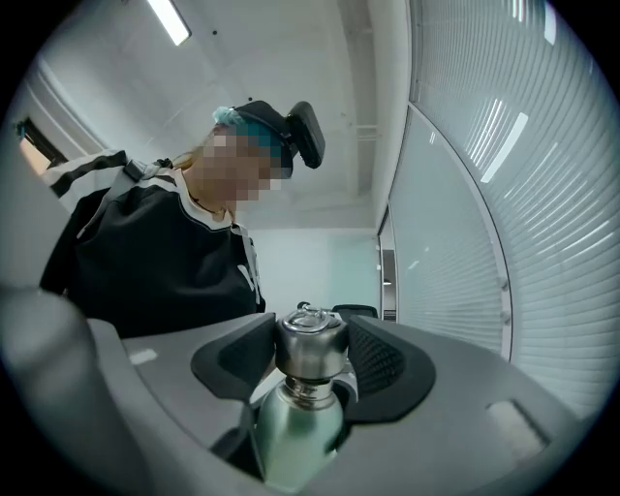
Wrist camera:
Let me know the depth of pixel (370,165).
About 96.3 in
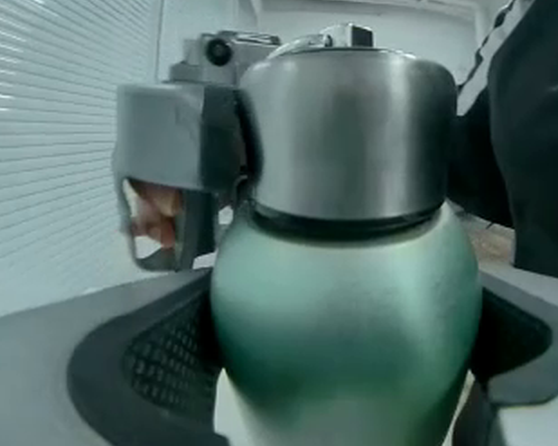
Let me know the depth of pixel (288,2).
About 104.1 in
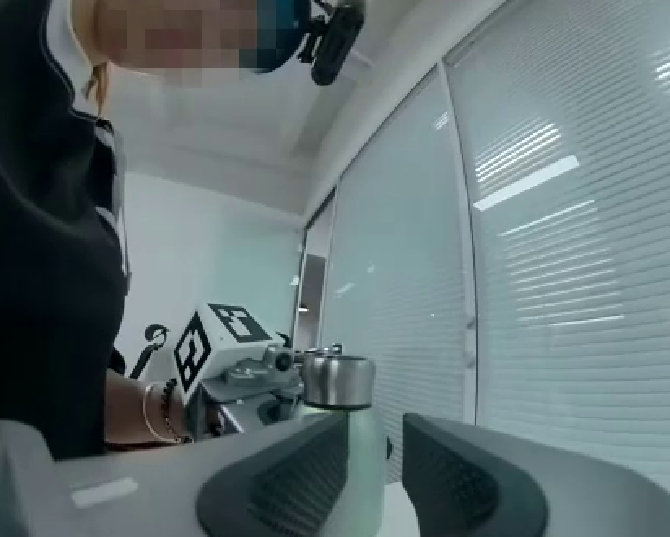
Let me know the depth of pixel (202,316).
About 7.7 in
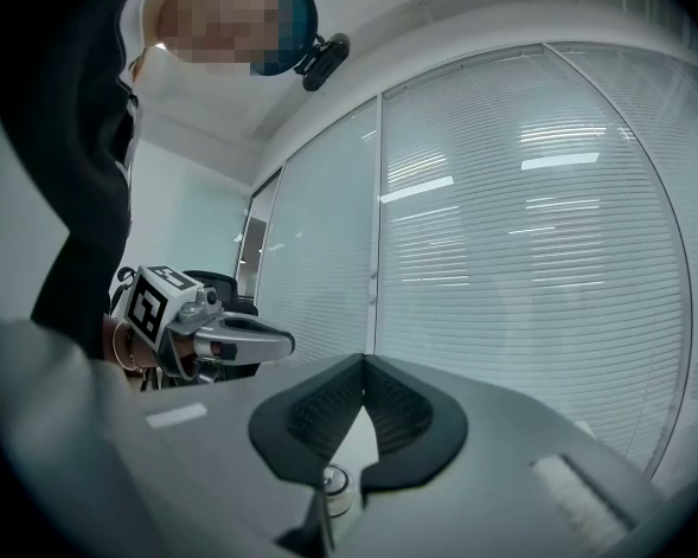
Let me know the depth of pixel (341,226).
About 33.1 in
